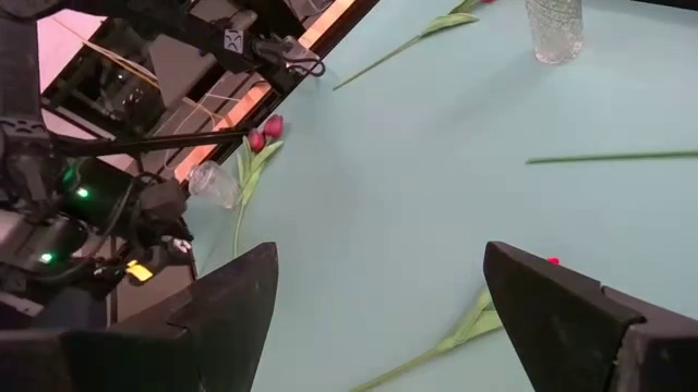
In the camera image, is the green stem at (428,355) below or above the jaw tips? below
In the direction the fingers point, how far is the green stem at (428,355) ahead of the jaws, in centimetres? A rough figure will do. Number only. 18
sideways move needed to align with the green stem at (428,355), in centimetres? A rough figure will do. right 6
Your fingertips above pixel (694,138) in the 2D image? no
